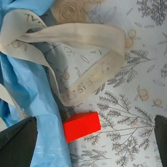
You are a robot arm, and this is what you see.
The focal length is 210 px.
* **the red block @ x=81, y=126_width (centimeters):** 3
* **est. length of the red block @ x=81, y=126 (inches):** 2
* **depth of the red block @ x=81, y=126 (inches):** 11
